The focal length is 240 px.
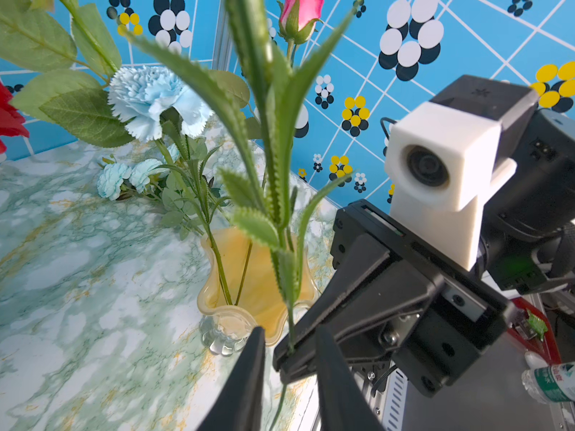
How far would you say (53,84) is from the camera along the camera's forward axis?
163mm

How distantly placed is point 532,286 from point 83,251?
0.605 meters

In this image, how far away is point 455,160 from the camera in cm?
8.4

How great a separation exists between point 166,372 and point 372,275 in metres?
0.392

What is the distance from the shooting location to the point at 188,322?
43.2 cm

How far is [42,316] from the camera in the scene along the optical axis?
0.364 m

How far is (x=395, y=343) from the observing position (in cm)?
14.2

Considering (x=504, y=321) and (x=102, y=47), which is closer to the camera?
(x=504, y=321)

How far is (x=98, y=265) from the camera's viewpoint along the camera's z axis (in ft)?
1.402

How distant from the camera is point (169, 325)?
0.418 m

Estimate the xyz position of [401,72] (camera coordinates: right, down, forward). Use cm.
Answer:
(26.8, -31.8, 55.5)

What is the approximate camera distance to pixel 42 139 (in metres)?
0.490

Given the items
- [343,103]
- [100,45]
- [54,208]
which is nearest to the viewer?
[100,45]

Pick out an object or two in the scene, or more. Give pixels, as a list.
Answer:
- amber wavy-rimmed glass vase (261,287)

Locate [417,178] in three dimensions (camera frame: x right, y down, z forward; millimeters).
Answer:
(55, -15, 101)

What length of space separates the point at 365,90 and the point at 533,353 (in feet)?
2.657

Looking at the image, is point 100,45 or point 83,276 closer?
point 100,45

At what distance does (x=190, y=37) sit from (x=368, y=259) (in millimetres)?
746
